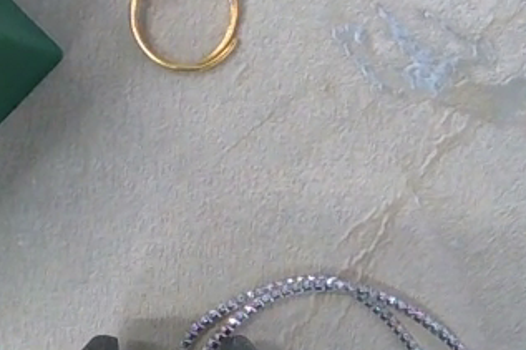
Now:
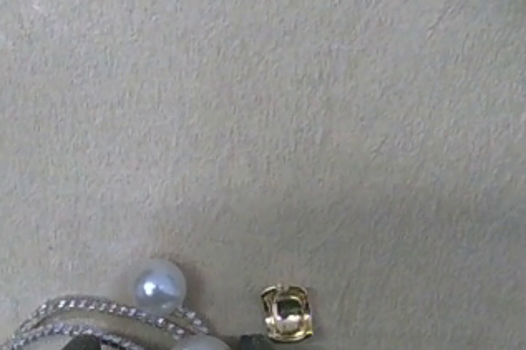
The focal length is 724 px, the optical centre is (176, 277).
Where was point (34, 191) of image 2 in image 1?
out of view
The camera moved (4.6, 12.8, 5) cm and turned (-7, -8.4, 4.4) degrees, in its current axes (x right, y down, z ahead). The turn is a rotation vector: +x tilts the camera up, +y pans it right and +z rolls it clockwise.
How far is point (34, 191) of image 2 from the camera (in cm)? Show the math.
In image 1: out of view, so can't triangulate
Depth by eye ≈ 15.0 cm
